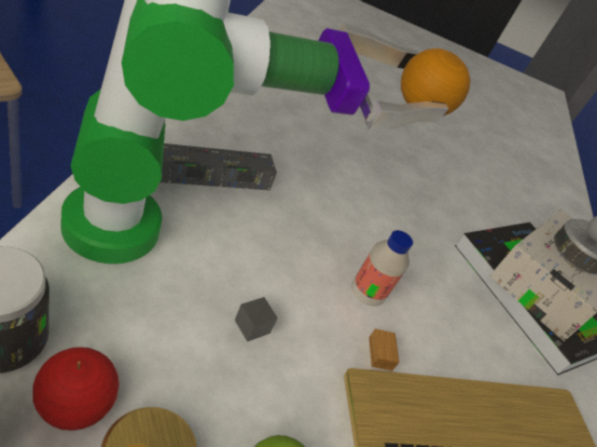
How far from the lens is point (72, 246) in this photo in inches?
25.46

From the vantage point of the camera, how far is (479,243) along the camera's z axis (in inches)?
34.32

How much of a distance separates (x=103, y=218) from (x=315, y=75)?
30.2 centimetres

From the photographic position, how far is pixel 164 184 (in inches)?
30.90

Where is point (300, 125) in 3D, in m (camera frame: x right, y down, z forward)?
(0.004, -0.181, 1.009)

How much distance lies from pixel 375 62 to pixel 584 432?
2.991ft

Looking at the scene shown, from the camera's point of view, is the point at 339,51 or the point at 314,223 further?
the point at 314,223

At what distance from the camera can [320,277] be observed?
0.751 m

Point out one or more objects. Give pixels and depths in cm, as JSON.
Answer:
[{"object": "can", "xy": [585, 249], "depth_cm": 75.9}, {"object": "bottle", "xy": [382, 269], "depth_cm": 69.7}, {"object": "box", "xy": [217, 168], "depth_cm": 79.0}]

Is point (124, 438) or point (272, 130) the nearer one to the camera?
point (124, 438)

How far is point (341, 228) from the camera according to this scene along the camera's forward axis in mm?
839

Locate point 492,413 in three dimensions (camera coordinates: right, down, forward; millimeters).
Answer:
(236, 231, 665)

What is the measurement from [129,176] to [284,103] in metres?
0.525

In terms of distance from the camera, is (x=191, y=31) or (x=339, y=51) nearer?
(x=191, y=31)

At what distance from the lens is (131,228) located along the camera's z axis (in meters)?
0.662

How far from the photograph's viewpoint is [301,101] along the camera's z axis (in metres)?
1.070

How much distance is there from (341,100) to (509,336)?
1.529ft

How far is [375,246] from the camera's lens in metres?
0.712
